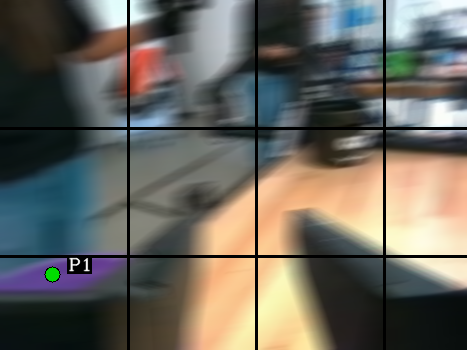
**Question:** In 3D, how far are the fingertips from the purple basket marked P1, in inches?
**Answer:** I'd put it at 6.8 inches.

